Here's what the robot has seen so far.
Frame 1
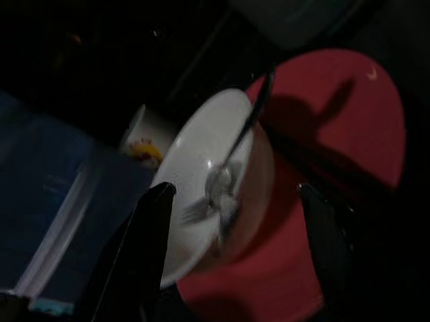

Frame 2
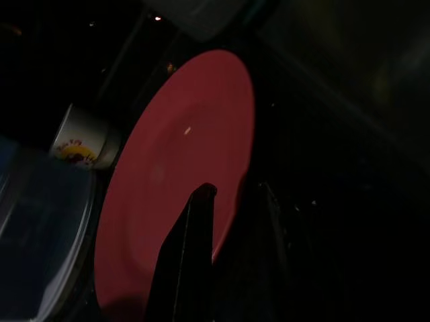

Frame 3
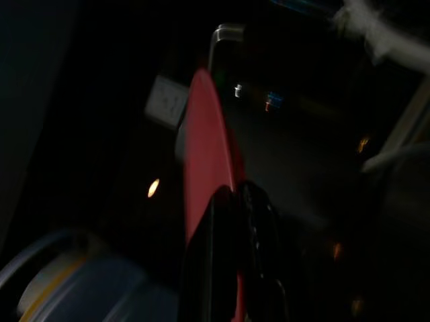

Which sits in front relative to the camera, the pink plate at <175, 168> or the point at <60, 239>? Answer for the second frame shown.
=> the pink plate at <175, 168>
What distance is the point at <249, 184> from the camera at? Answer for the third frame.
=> 96 millimetres
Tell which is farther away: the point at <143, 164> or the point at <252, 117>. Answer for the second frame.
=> the point at <143, 164>
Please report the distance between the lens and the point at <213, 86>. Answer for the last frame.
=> 152 millimetres
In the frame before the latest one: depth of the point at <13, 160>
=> 335 millimetres
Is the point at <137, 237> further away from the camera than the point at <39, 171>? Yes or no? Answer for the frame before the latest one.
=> no
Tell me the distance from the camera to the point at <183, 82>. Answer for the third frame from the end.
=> 408 millimetres
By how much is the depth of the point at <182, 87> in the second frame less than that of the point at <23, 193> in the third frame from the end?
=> 51 millimetres
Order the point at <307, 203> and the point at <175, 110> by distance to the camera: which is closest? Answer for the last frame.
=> the point at <307, 203>
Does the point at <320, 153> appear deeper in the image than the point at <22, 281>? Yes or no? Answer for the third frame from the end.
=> no
